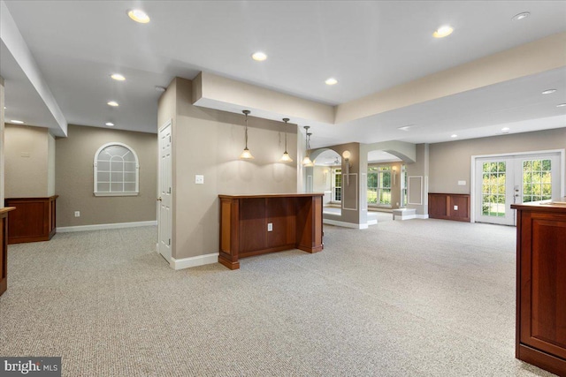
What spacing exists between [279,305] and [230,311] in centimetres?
48

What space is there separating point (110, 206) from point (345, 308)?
6.72 meters

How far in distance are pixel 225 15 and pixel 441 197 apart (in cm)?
893

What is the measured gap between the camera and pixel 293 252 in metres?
4.65

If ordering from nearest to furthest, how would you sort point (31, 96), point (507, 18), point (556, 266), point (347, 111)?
1. point (556, 266)
2. point (507, 18)
3. point (31, 96)
4. point (347, 111)

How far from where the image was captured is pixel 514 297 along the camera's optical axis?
9.02 feet

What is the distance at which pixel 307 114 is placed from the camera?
4590 millimetres

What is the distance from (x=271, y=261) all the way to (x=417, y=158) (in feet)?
24.4

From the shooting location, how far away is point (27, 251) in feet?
15.0

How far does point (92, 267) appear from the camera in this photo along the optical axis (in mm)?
3744

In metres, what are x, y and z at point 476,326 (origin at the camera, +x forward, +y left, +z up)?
(2.22, -1.63, -1.16)

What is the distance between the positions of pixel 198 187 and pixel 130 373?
100 inches

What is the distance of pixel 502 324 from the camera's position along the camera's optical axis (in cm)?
225

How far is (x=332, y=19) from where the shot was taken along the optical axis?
7.86 ft

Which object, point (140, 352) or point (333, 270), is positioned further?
point (333, 270)

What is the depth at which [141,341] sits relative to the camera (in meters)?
1.98

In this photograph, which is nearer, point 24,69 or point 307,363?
point 307,363

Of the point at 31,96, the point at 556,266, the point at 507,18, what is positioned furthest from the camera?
the point at 31,96

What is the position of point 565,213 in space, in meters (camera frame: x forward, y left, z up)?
(1.59, -1.70, -0.15)

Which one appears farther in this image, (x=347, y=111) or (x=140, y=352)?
(x=347, y=111)

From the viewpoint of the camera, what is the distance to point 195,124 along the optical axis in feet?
12.6

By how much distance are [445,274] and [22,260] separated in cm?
618

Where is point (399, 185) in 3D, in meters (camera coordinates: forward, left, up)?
(11.58, -5.11, 0.12)
